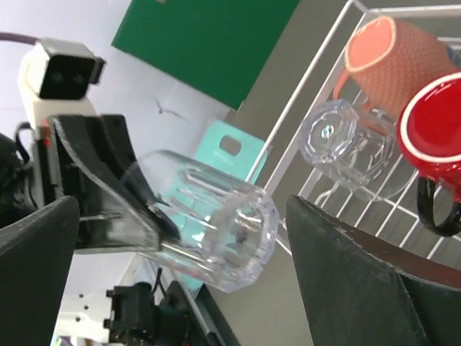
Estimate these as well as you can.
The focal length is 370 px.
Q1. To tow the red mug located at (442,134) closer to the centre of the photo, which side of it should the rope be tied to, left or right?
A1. Left

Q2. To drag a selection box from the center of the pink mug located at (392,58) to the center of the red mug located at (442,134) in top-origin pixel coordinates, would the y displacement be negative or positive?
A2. Positive

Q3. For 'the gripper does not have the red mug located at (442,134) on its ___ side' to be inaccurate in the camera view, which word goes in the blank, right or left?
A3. Right

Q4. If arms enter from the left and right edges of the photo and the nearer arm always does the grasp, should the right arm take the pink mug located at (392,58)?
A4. Yes

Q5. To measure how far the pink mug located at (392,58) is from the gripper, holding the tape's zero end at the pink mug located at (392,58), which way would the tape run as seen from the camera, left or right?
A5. Left

